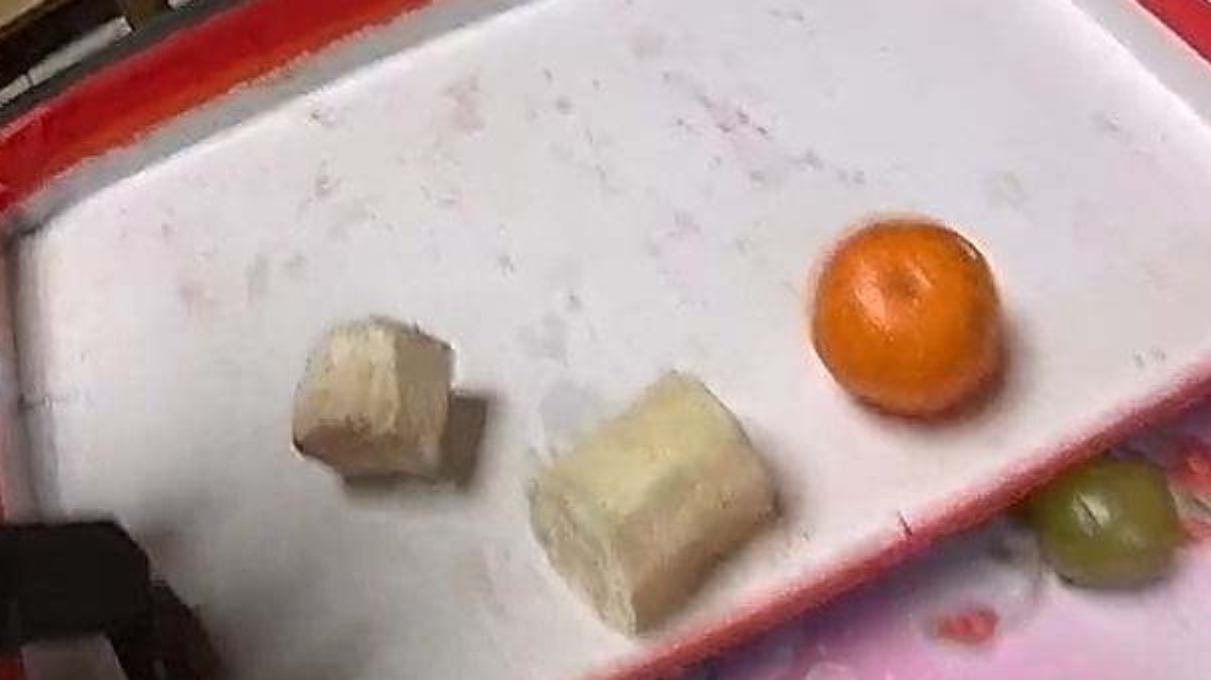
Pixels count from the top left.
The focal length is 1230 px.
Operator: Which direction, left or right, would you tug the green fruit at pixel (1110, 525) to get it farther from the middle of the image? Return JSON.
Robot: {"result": "right"}
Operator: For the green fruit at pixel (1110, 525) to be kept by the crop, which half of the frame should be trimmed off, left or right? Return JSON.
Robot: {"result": "left"}
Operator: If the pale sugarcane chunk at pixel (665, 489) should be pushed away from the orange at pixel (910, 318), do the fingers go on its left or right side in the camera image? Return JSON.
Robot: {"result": "right"}
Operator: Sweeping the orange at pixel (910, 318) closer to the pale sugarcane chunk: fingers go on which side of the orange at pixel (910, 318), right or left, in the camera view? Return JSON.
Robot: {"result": "right"}
